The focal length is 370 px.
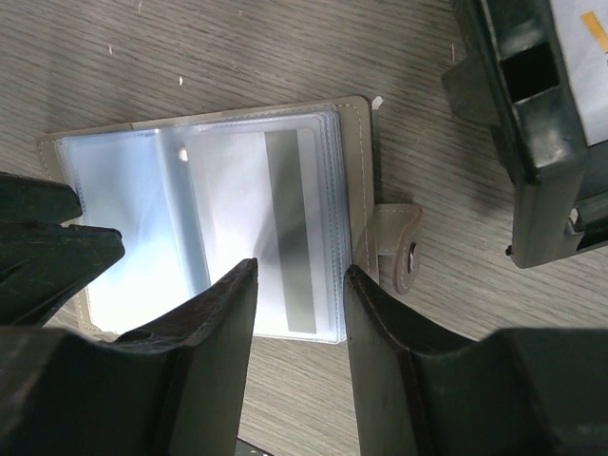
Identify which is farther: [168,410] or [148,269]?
[148,269]

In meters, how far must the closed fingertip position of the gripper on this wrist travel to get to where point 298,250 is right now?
0.009

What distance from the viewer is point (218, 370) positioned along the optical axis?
8.7 cm

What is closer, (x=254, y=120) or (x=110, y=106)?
(x=254, y=120)

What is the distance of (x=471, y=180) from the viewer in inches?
5.33

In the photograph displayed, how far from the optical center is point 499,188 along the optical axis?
0.13 metres

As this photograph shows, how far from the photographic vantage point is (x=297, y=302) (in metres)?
0.16

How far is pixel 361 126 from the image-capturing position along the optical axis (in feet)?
0.45

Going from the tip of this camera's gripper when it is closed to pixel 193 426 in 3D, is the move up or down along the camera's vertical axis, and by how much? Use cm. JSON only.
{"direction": "down", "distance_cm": 2.0}

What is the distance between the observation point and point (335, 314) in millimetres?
157

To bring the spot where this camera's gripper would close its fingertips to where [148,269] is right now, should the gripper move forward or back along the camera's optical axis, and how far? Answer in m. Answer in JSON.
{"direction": "forward", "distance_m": 0.024}

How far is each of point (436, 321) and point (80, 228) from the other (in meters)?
0.15

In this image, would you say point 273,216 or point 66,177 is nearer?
point 273,216

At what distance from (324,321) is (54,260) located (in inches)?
4.16

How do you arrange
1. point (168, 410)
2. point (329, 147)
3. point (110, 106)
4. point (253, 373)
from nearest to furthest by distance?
point (168, 410) → point (329, 147) → point (110, 106) → point (253, 373)

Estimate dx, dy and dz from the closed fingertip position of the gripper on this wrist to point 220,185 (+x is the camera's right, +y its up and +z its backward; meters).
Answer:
(-0.031, 0.035, -0.001)

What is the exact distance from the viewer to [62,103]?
169mm

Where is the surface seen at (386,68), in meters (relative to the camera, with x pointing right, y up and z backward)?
(0.029, 0.056, -0.132)

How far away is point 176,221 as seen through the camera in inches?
6.37

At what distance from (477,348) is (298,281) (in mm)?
117

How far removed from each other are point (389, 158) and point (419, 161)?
0.01 m

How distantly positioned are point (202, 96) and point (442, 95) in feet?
0.30

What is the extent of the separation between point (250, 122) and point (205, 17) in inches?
1.75

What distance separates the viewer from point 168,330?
0.08m

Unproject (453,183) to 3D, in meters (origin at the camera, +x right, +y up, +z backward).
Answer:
(0.055, 0.016, -0.138)

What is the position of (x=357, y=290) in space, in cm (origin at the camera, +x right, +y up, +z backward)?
(1.6, -1.9, -11.4)

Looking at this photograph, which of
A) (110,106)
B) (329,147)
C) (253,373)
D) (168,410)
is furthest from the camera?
(253,373)
